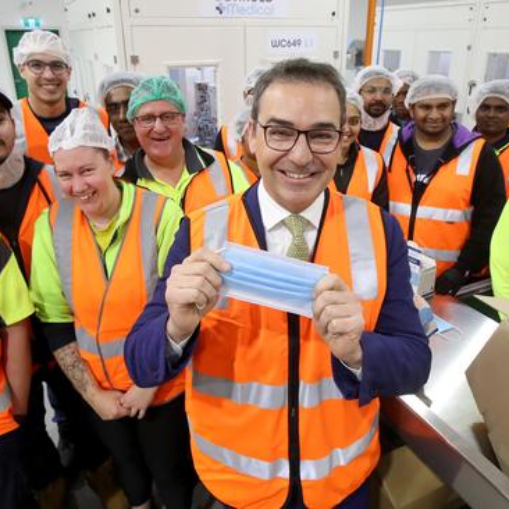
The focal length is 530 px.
1. Depth estimate for the surgical face mask at (x=270, y=278), please.
A) 1670 mm B) 857 mm C) 3257 mm D) 439 mm
B) 857 mm
2. Tell me the distance from the viewpoint to the spot at (x=466, y=194).
A) 193 mm B) 1932 mm C) 416 mm D) 896 mm
B) 1932 mm
3. How far off is the black eyeglasses at (x=292, y=135) from whoever took this picture?
A) 941 mm B) 436 mm C) 2029 mm
A) 941 mm
4. Please report the distance between the lens and the spot at (x=77, y=175).
A) 2461 mm B) 1311 mm
B) 1311 mm
5. I'm checking: the spot at (x=480, y=185) further than 4700 mm from the camera?
A) Yes B) No
B) No
